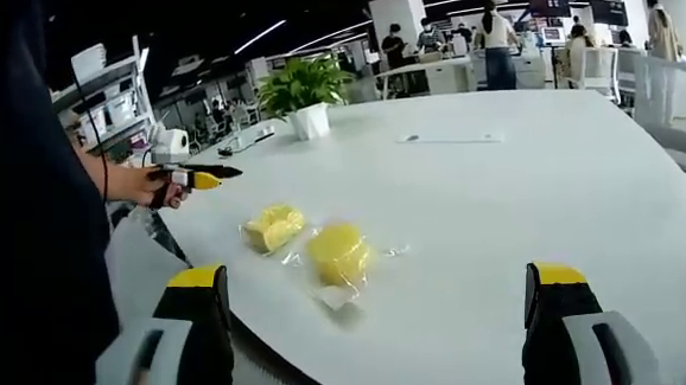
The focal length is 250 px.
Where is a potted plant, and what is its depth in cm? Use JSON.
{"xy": [303, 92], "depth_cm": 87.6}
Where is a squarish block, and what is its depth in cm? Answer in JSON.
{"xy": [274, 226], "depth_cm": 37.1}
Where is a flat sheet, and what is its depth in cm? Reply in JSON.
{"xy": [451, 135], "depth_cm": 67.0}
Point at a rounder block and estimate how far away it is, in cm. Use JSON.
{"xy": [340, 254], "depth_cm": 27.6}
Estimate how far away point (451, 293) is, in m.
0.23
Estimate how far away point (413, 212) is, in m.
0.39
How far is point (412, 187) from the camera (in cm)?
46.3
